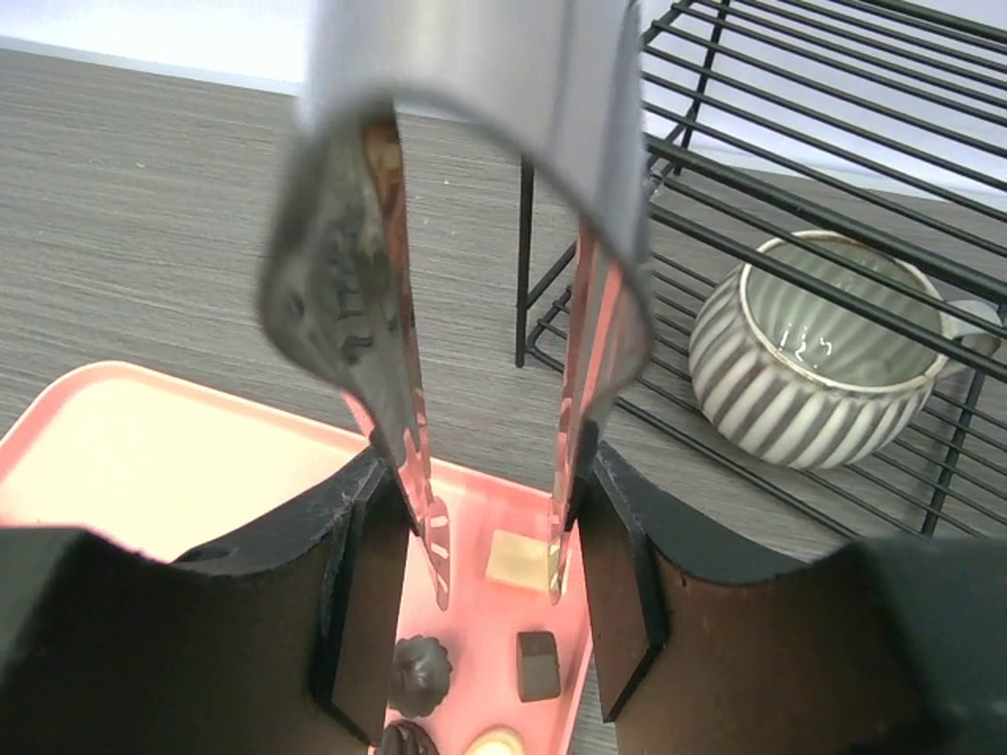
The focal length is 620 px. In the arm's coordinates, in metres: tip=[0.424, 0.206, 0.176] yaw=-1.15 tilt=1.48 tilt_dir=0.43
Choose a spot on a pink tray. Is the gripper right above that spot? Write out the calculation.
Pink tray: pixel (123, 449)
Spot straight below the gripper: (504, 612)
Error right in the image ≈ -0.197 m
Error up in the image ≈ 0.077 m
Image right, in the arm's axes = (cos(yaw), sin(yaw)) = (cos(-1.15), sin(-1.15)) = (0.408, -0.913)
Image up, in the arm's axes = (-sin(yaw), cos(yaw)) = (0.913, 0.408)
Move = error right × image right + error up × image up = -0.197 × (0.408, -0.913) + 0.077 × (0.913, 0.408) = (-0.010, 0.211) m
Target = tip + move = (0.424, 0.206) + (-0.010, 0.211) = (0.414, 0.417) m
Length of the move = √((-0.010)² + 0.211²) = 0.211 m
Lined up (within 0.02 m)? 0.211 ≥ 0.02, so no
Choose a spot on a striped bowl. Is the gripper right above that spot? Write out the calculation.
Striped bowl: pixel (803, 381)
Spot straight below the gripper: (504, 612)
Error right in the image ≈ 0.116 m
Error up in the image ≈ 0.063 m
Image right, in the arm's axes = (cos(yaw), sin(yaw)) = (cos(-1.15), sin(-1.15)) = (0.408, -0.913)
Image up, in the arm's axes = (-sin(yaw), cos(yaw)) = (0.913, 0.408)
Move = error right × image right + error up × image up = 0.116 × (0.408, -0.913) + 0.063 × (0.913, 0.408) = (0.105, -0.080) m
Target = tip + move = (0.424, 0.206) + (0.105, -0.080) = (0.529, 0.126) m
Length of the move = √(0.105² + (-0.080)²) = 0.132 m
Lined up (within 0.02 m)? 0.132 ≥ 0.02, so no
